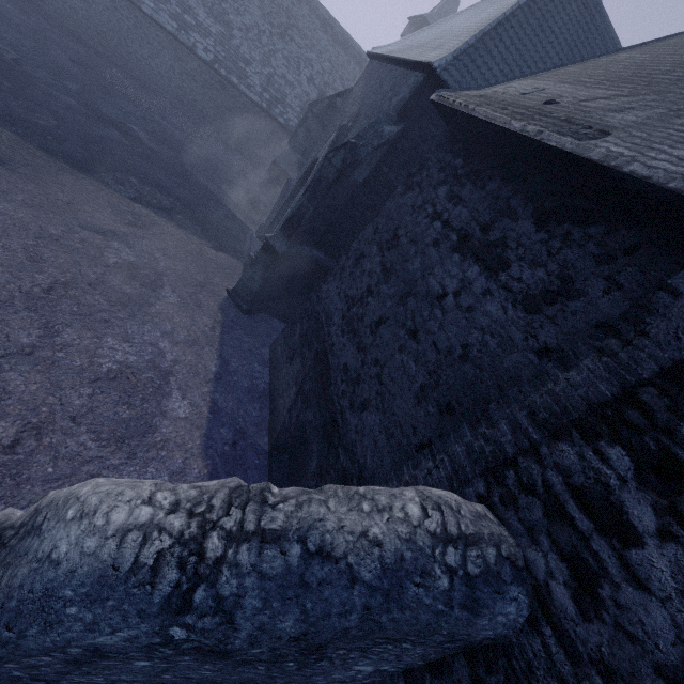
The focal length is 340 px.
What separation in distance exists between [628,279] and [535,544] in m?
2.40

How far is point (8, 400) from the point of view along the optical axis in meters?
5.07

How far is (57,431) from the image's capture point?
17.1 feet

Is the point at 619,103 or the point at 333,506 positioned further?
the point at 619,103

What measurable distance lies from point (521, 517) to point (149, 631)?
2263mm

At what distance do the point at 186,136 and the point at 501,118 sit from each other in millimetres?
17566

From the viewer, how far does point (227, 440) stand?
22.9 ft

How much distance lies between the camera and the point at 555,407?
2.44 metres

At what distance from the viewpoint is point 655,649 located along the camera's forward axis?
1634mm

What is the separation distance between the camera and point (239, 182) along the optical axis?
17578 millimetres

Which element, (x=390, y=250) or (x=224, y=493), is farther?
(x=390, y=250)

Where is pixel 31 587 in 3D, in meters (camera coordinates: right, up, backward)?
(-1.60, -1.27, -1.77)

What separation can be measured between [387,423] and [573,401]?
2.71 meters

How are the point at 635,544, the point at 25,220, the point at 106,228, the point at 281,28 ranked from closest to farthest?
the point at 635,544 → the point at 25,220 → the point at 106,228 → the point at 281,28

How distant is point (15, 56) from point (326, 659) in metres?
18.9

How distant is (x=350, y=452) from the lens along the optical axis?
521 centimetres

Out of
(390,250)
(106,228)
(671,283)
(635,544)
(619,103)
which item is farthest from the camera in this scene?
(106,228)

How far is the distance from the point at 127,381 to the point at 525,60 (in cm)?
1227

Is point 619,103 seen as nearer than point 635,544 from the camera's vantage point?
No

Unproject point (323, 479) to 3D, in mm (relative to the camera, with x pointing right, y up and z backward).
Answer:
(-301, -2210, -5504)

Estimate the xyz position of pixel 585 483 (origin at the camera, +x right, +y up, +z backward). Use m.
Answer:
(1.51, -0.88, -2.12)

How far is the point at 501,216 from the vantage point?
4594 millimetres

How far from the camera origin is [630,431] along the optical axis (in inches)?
80.8
